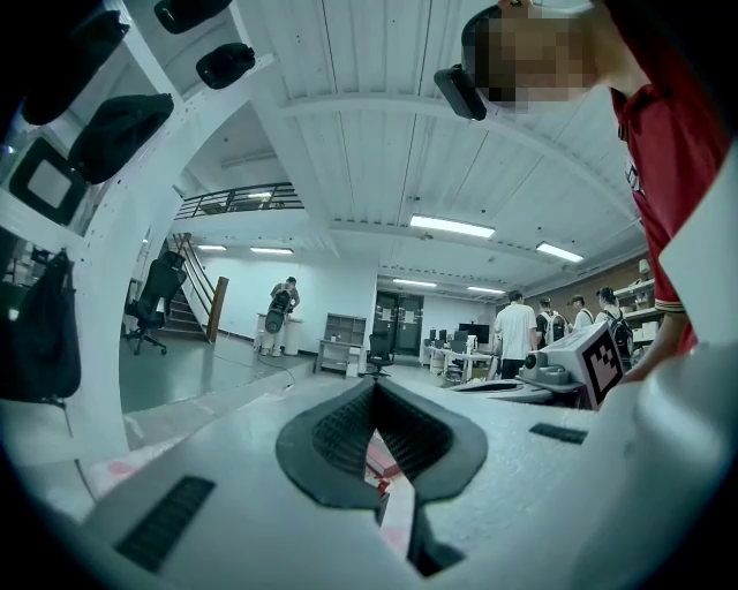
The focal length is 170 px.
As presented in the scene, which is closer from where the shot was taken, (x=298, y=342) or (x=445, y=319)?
(x=298, y=342)

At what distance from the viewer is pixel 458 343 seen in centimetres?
365.7

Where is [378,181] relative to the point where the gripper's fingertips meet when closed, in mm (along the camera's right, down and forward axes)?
(111, -1605, 2043)

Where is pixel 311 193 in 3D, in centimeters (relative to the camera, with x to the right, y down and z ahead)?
(-85.1, -147.8, 226.8)

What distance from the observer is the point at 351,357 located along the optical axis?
3.552 metres

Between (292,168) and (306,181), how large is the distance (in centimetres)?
33.5

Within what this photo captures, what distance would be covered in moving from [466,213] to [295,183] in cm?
256.5

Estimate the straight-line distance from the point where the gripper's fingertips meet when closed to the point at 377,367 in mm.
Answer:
3923

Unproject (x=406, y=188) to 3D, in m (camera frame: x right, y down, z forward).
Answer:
(0.510, -1.489, 2.206)

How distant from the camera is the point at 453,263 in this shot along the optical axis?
4125 millimetres

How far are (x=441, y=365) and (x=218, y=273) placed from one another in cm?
691.3

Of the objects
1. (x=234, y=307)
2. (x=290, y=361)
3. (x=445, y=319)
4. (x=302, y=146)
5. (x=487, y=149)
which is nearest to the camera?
(x=487, y=149)

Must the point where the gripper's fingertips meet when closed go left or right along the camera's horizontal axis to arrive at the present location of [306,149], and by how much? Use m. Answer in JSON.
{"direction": "left", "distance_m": 0.788}

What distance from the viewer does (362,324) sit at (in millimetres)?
3869

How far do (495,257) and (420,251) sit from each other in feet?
5.852

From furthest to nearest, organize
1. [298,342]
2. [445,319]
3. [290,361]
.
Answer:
[445,319] → [298,342] → [290,361]

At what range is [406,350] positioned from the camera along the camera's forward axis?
500.8cm

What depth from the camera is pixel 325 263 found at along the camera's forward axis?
417.9cm

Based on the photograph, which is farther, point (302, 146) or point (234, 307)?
point (234, 307)

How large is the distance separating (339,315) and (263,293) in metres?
2.082

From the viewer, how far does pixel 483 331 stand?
4632mm

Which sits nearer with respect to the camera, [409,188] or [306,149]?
[306,149]

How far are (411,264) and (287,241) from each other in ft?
10.741

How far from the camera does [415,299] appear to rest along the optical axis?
209.69 inches

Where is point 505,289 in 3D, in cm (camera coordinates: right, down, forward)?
(432.8, -12.9, 474.9)

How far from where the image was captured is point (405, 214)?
9.087 ft

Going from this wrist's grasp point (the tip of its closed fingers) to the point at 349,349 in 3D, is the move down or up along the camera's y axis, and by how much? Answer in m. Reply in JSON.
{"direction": "down", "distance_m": 1.140}
